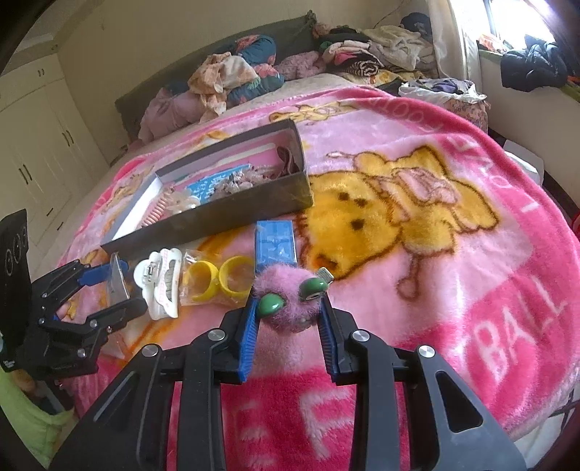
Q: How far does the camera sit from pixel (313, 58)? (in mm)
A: 1257 mm.
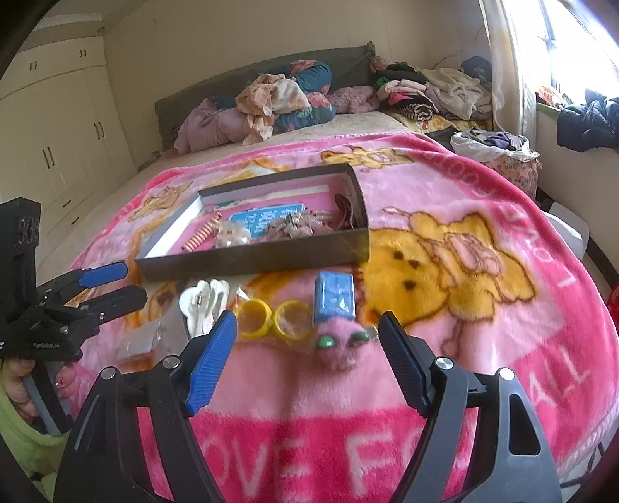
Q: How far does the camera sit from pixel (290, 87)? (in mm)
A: 1039 mm.
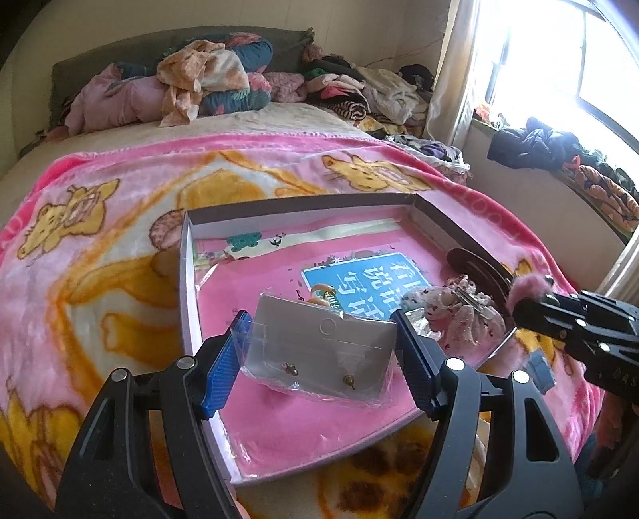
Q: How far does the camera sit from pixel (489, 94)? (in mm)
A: 1577 mm.
